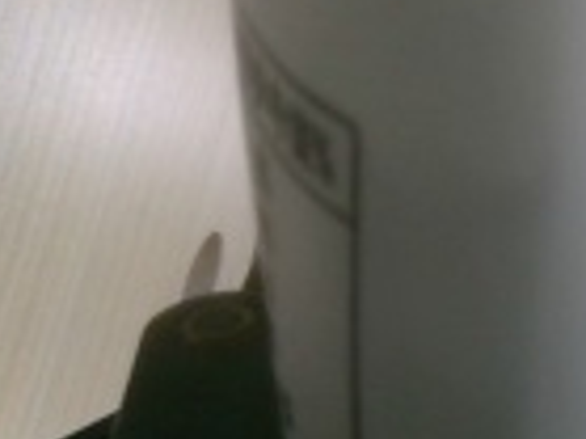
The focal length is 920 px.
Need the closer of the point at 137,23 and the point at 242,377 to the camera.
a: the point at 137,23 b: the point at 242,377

b

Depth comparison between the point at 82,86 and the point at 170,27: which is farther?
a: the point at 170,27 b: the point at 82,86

a

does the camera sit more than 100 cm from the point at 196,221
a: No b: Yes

a

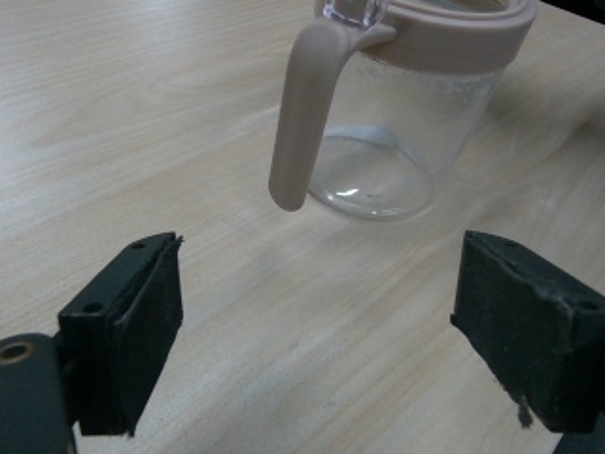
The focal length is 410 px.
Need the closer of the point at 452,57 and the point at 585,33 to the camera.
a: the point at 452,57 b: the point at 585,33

a

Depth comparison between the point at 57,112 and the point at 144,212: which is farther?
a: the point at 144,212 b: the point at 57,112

b

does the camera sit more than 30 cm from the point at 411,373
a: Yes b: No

b

